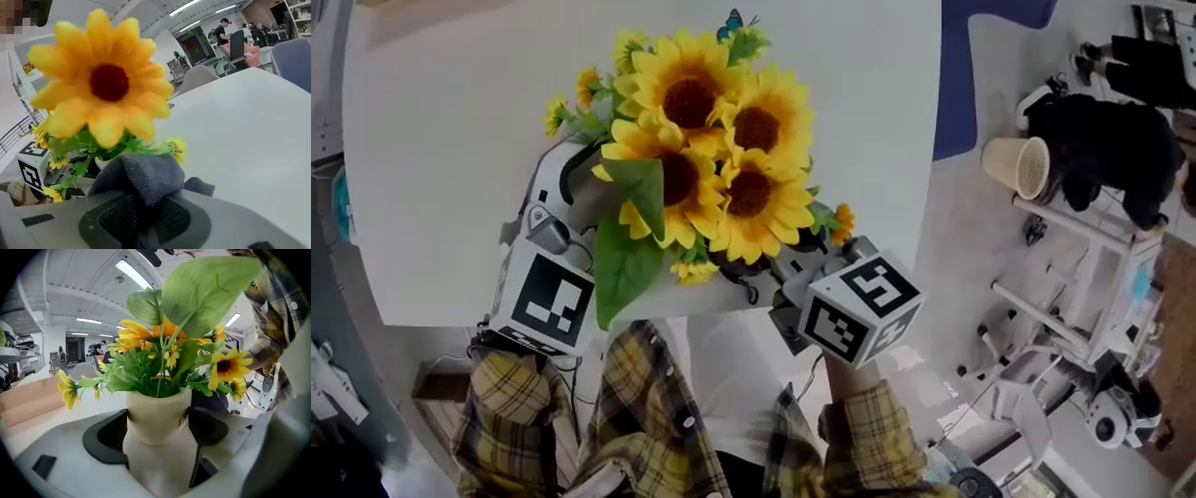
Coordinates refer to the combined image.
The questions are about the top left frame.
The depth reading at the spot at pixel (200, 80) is 0.92 m.
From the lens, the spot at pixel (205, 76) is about 0.88 m away.
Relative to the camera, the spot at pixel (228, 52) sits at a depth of 1.88 m.
